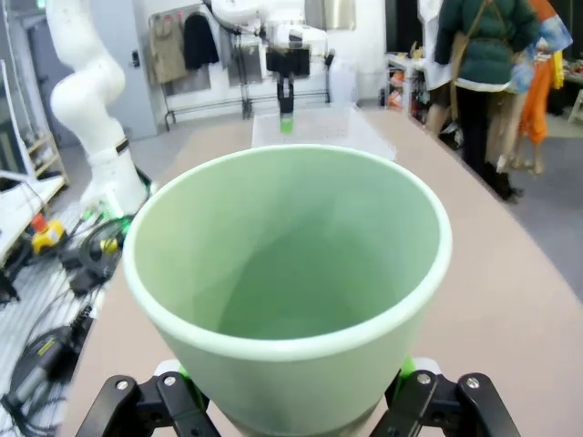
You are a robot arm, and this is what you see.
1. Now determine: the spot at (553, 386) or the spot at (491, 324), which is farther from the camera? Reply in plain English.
Of the spot at (553, 386) and the spot at (491, 324), the one farther from the camera is the spot at (491, 324).
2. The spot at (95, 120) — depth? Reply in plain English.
Measured from the camera, the spot at (95, 120) is 24.1 inches away.
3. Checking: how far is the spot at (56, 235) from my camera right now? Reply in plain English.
The distance between the lens and the spot at (56, 235) is 26.9 inches.
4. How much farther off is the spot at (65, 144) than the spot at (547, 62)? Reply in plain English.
Depth-wise, the spot at (65, 144) exceeds the spot at (547, 62) by 87.1 inches.
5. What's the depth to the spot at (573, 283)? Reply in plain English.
Along the camera's viewing axis, the spot at (573, 283) is 50.1 inches out.
